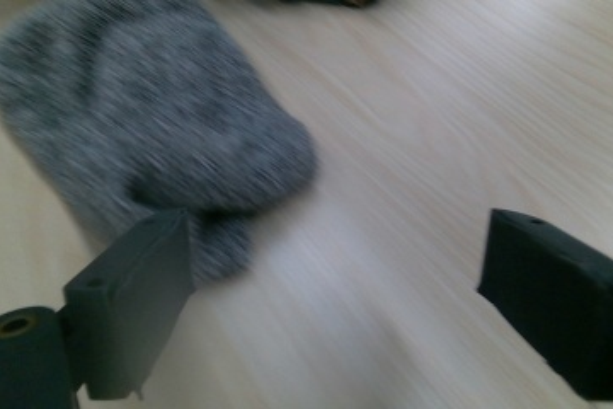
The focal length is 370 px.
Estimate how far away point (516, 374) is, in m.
0.14
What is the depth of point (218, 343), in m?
0.14
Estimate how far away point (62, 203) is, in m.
0.17
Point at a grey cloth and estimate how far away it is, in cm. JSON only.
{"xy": [145, 120], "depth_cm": 16.8}
